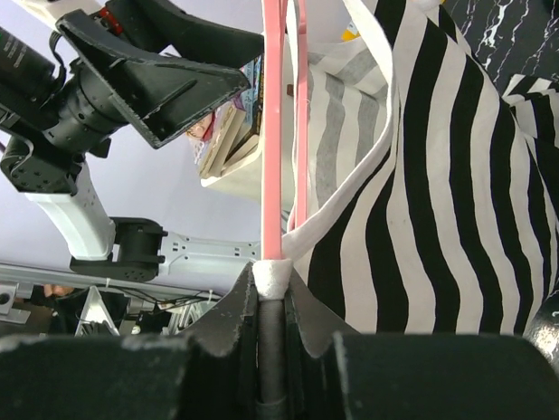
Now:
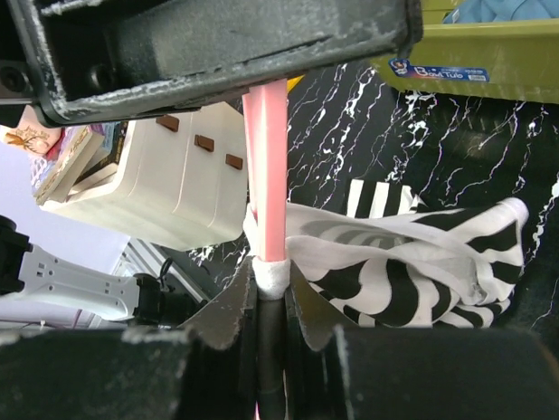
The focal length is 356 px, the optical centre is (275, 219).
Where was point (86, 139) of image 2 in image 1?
[231, 116]
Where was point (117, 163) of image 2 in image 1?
[258, 134]
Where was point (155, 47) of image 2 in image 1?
moved
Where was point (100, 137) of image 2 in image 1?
[243, 113]
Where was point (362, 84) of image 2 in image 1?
[502, 6]
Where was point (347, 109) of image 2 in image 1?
[485, 39]
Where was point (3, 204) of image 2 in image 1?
[175, 191]
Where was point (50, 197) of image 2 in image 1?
[208, 173]
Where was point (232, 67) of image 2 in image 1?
moved
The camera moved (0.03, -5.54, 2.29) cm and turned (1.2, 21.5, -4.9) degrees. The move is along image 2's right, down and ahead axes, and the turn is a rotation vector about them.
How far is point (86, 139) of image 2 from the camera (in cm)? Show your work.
Match in image 1: (231, 116)
Lens distortion: small
With the camera's turn undone = (231, 116) rotated by (-1.2, -21.5, 4.9) degrees = (93, 102)
Disparity in y = 102 - 139 = -37 px
Pixels from centre = 102 - 219 = -117 px
Depth = (focal length * move down - pixels from centre * move ahead) / disparity = (356 * (-5.54) - (-117) * 2.29) / (-37) = (-1972.24 - (-267.93)) / (-37) = -1704.31 / (-37) = 46.1 cm
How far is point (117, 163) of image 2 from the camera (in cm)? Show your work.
Match in image 1: (258, 134)
Lens distortion: small
With the camera's turn undone = (258, 134) rotated by (-1.2, -21.5, 4.9) degrees = (123, 127)
Disparity in y = 127 - 163 = -36 px
Pixels from centre = 127 - 219 = -92 px
Depth = (focal length * move down - pixels from centre * move ahead) / disparity = (356 * (-5.54) - (-92) * 2.29) / (-36) = (-1972.24 - (-210.68)) / (-36) = -1761.56 / (-36) = 48.9 cm
